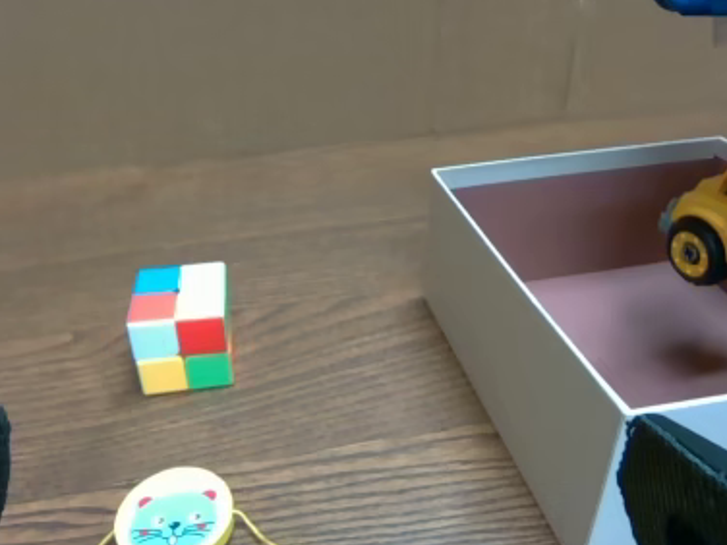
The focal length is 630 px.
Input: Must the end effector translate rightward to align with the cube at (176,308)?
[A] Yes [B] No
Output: [B]
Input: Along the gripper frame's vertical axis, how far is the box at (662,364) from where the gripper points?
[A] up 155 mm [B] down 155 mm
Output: [B]
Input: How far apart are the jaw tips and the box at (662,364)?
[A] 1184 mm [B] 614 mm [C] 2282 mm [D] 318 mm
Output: [D]
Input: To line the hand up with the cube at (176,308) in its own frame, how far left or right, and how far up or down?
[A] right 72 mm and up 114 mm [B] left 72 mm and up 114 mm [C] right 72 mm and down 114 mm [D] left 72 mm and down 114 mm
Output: [D]
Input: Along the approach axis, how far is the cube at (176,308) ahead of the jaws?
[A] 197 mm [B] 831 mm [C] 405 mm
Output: [A]
